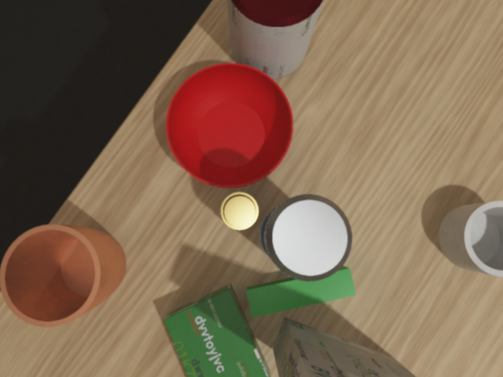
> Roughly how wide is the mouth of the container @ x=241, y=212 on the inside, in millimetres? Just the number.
29
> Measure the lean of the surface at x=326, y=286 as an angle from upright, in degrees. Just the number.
90
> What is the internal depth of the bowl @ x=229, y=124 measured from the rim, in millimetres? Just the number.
37
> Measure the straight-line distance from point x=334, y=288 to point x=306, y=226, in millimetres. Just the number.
131
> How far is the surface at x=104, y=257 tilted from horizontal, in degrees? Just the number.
89
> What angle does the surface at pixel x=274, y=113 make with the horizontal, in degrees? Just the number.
49
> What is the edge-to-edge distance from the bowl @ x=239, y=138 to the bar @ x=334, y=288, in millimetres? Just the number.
88
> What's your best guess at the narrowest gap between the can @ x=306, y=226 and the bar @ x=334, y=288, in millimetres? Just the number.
12
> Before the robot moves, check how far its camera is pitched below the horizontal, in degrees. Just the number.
84
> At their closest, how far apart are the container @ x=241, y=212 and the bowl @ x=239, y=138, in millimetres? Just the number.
5
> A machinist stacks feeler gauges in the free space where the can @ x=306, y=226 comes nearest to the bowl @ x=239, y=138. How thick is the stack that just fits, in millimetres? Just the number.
27
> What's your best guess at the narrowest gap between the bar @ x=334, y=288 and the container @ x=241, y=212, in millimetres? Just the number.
52
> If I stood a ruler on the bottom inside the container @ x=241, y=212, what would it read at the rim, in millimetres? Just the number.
20
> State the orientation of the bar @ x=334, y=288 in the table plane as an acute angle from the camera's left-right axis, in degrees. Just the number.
12
